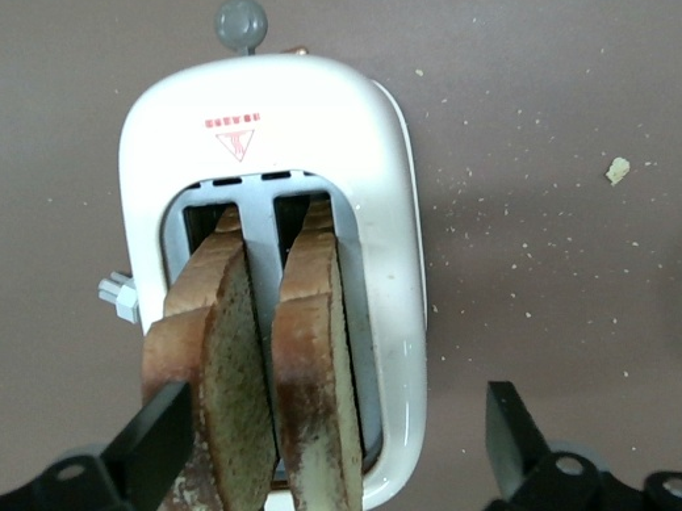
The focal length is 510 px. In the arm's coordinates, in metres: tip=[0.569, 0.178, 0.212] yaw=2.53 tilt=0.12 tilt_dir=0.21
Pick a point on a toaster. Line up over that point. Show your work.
Toaster: pixel (343, 143)
Going straight down, the gripper lands at: (340, 394)
Gap right in the picture: about -0.005 m
Gap up in the picture: about 0.076 m
Picture right, in the arm's axes = (cos(yaw), sin(yaw)) = (cos(2.53), sin(2.53)) = (-0.819, 0.574)
Picture up, in the arm's axes = (-sin(yaw), cos(yaw)) = (-0.574, -0.819)
Move = gap right * picture right + gap up * picture up = -0.005 * (-0.819, 0.574) + 0.076 * (-0.574, -0.819) = (-0.040, -0.065) m
New position = tip + move = (0.569, 0.178) + (-0.040, -0.065) = (0.529, 0.113) m
Distance to move = sqrt((-0.040)^2 + (-0.065)^2) = 0.076 m
Lined up to begin with (within 0.02 m)? 0.076 >= 0.02, so no
